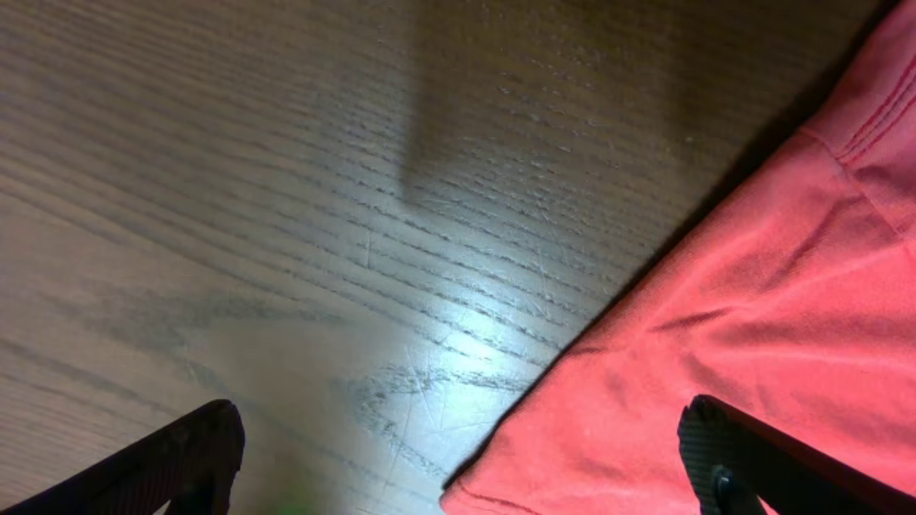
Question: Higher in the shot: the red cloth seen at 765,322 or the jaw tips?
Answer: In the shot, the red cloth seen at 765,322 appears higher than the jaw tips.

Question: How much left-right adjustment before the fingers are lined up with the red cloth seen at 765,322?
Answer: The lateral shift required before the jaws line up with the red cloth seen at 765,322 is 10.2 centimeters to the right.

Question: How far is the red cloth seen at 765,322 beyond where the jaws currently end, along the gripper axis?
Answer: The forward offset of the red cloth seen at 765,322 from the gripper's fingertips along the gripper's pointing direction is 5.8 centimeters.

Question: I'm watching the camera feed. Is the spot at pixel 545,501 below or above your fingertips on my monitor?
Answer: In the shot, the spot at pixel 545,501 is below the fingertips.

